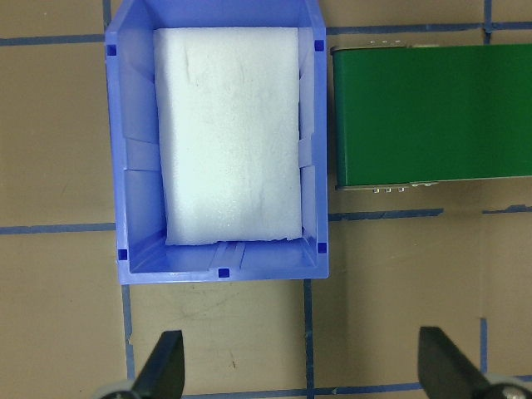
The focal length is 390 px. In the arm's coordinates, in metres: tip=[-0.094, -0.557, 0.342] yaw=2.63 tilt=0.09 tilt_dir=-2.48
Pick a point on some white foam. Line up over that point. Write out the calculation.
White foam: pixel (228, 81)
Going straight down, the gripper lands at: (271, 240)
Error right in the image ≈ -0.049 m
Error up in the image ≈ 0.194 m
Image right, in the arm's axes = (cos(yaw), sin(yaw)) = (cos(2.63), sin(2.63)) = (-0.872, 0.490)
Image up, in the arm's axes = (-sin(yaw), cos(yaw)) = (-0.490, -0.872)
Move = error right × image right + error up × image up = -0.049 × (-0.872, 0.490) + 0.194 × (-0.490, -0.872) = (-0.052, -0.193) m
New position = tip + move = (-0.094, -0.557) + (-0.052, -0.193) = (-0.146, -0.750) m
Distance to move = √((-0.052)² + (-0.193)²) = 0.200 m
Lined up before moving (within 0.02 m)? 0.200 ≥ 0.02, so no
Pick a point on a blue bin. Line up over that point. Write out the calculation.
Blue bin: pixel (146, 261)
Going straight down, the gripper lands at: (271, 240)
Error right in the image ≈ -0.134 m
Error up in the image ≈ -0.011 m
Image right, in the arm's axes = (cos(yaw), sin(yaw)) = (cos(2.63), sin(2.63)) = (-0.872, 0.490)
Image up, in the arm's axes = (-sin(yaw), cos(yaw)) = (-0.490, -0.872)
Move = error right × image right + error up × image up = -0.134 × (-0.872, 0.490) + (-0.011) × (-0.490, -0.872) = (0.122, -0.056) m
New position = tip + move = (-0.094, -0.557) + (0.122, -0.056) = (0.028, -0.613) m
Distance to move = √(0.122² + (-0.056)²) = 0.134 m
Lined up before moving (within 0.02 m)? 0.134 ≥ 0.02, so no
